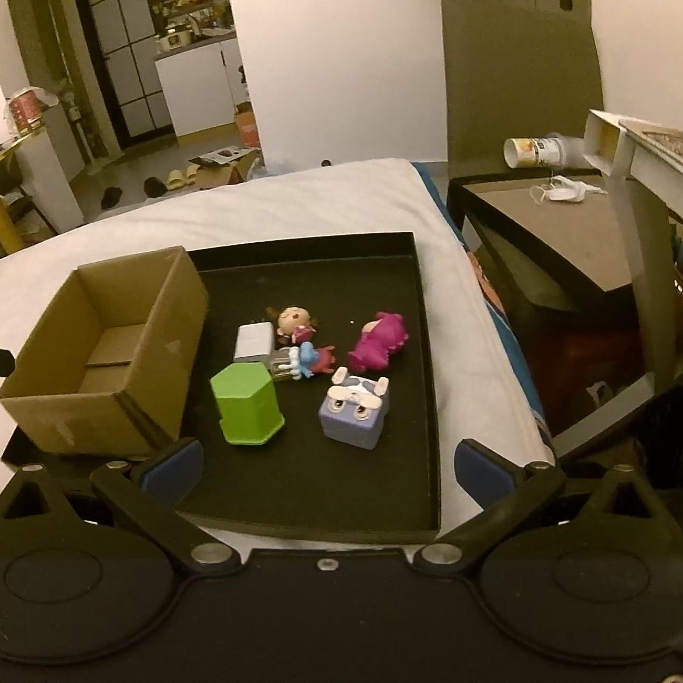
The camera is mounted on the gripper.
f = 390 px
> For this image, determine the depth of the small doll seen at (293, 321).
About 37.8cm.
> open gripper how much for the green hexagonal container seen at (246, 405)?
About 4.7cm.
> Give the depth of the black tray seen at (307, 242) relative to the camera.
About 47.5cm.
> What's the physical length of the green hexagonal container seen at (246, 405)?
About 7.0cm.
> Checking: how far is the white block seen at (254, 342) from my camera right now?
About 37.4cm.
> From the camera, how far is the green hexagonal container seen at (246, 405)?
About 28.5cm.
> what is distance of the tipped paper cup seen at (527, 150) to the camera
About 60.6cm.
